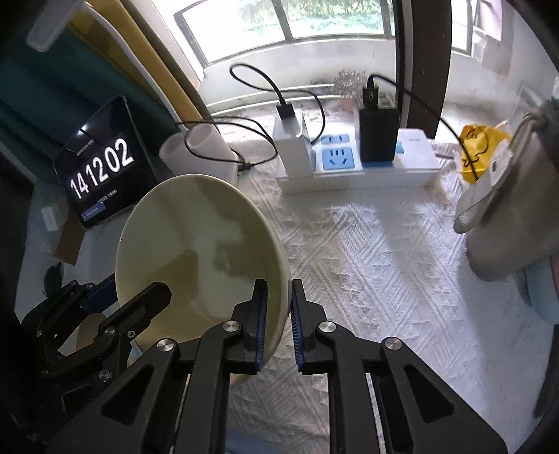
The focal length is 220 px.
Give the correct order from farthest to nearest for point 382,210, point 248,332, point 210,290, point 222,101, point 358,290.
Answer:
point 222,101 → point 382,210 → point 358,290 → point 210,290 → point 248,332

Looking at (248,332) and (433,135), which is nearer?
(248,332)

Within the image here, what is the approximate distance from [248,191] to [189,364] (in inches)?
8.74

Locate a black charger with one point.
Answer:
[379, 134]

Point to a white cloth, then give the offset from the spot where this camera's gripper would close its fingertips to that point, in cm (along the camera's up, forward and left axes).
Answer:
(384, 251), offset (1.5, 5.6, -10.2)

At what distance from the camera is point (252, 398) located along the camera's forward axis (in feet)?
0.508

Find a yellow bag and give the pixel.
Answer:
[479,153]

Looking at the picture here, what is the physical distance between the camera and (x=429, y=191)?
0.193m

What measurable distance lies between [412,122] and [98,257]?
0.611 m

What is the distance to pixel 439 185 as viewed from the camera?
0.192m

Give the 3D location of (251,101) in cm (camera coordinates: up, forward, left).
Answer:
(107.5, 159.6, 21.4)

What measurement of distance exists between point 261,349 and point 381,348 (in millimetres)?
46

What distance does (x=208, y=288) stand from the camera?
15.5 centimetres

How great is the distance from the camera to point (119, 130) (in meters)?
0.236

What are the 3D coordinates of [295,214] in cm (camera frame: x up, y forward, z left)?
(1.5, 22.9, -2.0)

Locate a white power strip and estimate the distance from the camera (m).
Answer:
(360, 169), 0.202 m

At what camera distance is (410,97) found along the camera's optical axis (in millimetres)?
242

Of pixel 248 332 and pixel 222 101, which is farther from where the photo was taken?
pixel 222 101

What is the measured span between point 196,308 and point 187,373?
0.306 ft

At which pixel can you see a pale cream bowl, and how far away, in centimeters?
(199, 251), 15.5 centimeters

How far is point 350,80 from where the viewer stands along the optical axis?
1188 millimetres

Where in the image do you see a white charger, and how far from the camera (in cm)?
[292,143], 17.9 cm

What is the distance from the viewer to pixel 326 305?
18.0 centimetres
